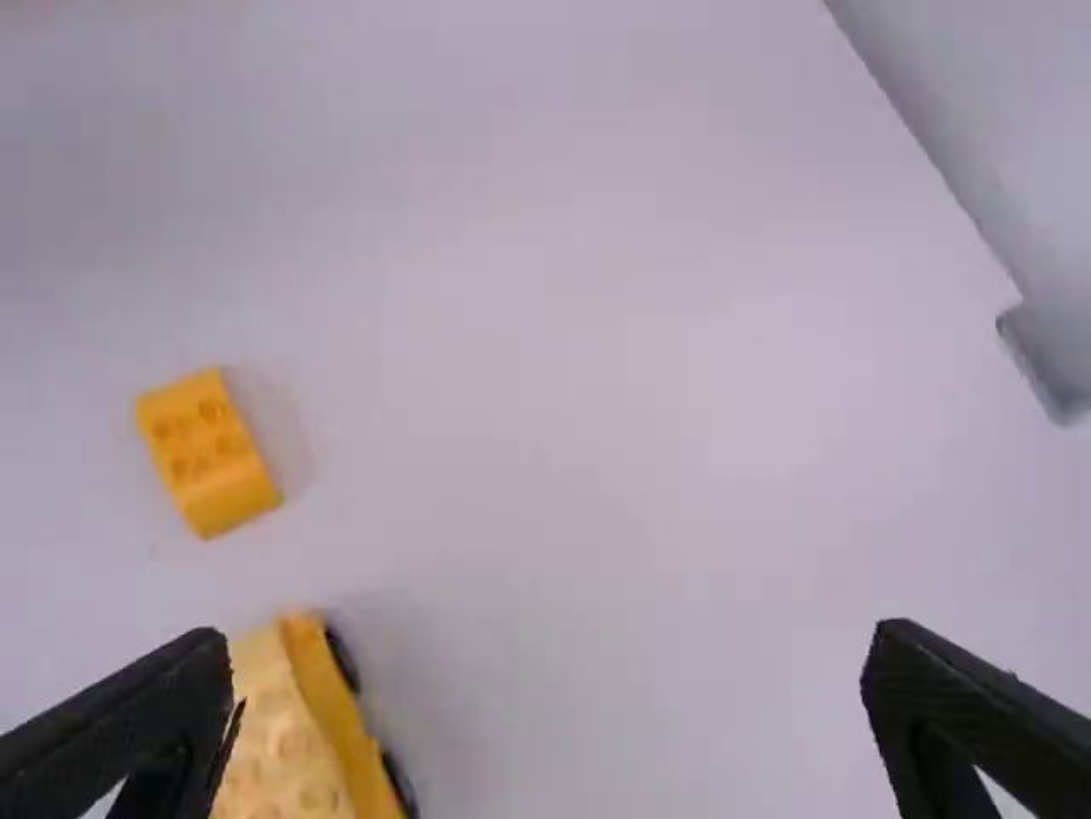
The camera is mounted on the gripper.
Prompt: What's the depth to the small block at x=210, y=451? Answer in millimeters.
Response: 241 millimetres.

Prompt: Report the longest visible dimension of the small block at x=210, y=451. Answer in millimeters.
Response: 59 millimetres.

